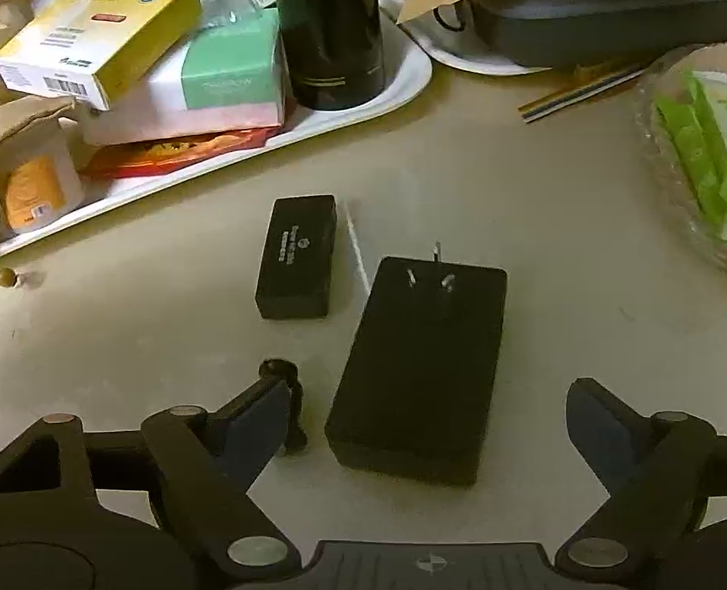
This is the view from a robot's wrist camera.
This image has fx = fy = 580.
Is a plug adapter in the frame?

yes

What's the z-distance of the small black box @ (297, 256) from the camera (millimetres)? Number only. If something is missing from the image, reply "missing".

270

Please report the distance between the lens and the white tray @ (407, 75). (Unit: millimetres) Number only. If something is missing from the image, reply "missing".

368

